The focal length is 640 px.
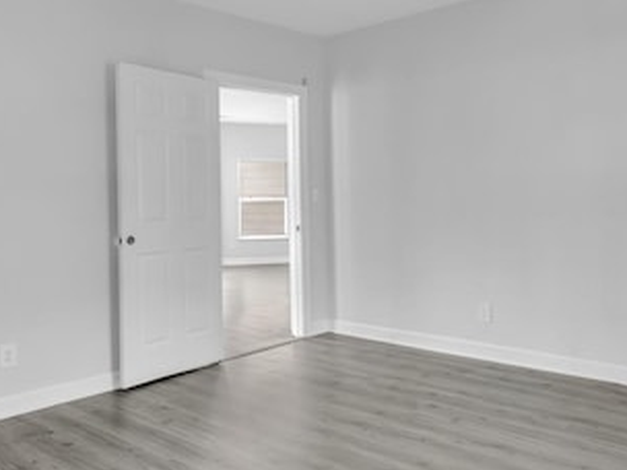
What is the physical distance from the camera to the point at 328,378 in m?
4.33

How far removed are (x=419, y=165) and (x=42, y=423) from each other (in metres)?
3.07

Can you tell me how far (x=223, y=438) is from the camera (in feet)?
11.0

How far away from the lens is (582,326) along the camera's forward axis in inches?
160

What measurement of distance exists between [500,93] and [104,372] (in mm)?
3244

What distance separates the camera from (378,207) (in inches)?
208

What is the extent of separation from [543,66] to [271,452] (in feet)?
9.71

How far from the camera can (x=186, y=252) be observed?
14.9 feet

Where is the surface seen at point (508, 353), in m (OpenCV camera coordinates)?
(1.38, 0.83, 4.46)

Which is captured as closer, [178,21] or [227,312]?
[178,21]

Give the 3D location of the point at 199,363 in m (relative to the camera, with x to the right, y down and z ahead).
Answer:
(-0.79, 0.90, 4.66)

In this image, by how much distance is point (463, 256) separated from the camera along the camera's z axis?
185 inches

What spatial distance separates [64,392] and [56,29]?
2.19 m

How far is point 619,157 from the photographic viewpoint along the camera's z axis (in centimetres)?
381

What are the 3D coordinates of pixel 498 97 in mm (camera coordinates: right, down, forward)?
(1323, -981, 4432)

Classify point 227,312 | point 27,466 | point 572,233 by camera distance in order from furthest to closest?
point 227,312 → point 572,233 → point 27,466

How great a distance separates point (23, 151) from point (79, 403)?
1.53 metres

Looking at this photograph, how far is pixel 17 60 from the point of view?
382cm

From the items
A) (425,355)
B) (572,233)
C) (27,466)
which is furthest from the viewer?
(425,355)

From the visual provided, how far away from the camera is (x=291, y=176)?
548 centimetres

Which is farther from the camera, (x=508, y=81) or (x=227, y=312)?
(x=227, y=312)

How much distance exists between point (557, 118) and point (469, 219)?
3.21 ft
